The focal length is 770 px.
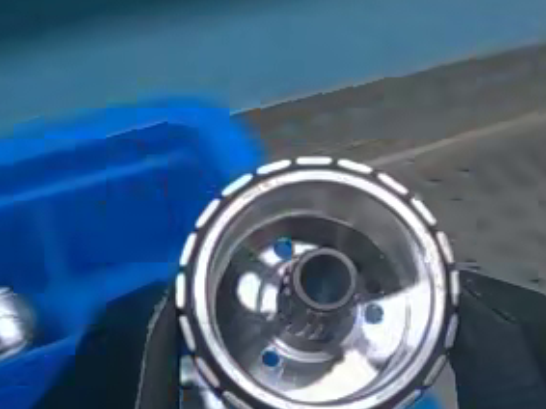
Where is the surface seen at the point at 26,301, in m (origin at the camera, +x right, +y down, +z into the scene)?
(-0.073, 0.029, 0.220)

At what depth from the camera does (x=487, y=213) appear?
0.981ft

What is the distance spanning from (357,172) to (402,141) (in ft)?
0.736

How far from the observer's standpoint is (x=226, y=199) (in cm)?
10.1

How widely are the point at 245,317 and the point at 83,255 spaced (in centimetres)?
14.2

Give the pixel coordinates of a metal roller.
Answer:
(315, 296)

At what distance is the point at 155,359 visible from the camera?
8.2 cm

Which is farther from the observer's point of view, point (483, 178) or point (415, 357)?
point (483, 178)

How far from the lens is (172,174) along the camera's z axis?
0.233m

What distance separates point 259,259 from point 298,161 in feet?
0.047

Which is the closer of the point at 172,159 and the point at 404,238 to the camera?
the point at 404,238

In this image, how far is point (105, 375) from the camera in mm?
74

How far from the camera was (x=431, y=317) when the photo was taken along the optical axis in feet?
0.315

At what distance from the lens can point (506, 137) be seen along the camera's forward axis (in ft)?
1.097

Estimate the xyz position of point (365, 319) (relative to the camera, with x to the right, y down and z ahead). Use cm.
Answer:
(1.2, 1.5, 10.0)

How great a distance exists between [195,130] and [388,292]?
0.136 metres

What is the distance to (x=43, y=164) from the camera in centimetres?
21.6
